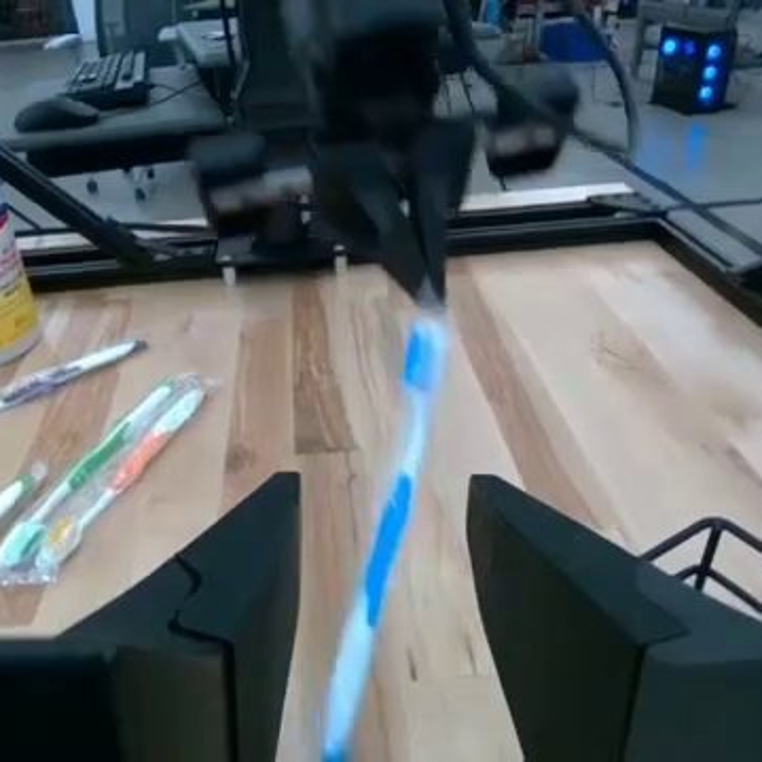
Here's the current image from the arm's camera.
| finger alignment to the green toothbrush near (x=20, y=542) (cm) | 17.3 to the left and 15.5 down |
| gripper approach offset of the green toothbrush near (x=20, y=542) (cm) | 21.9 |
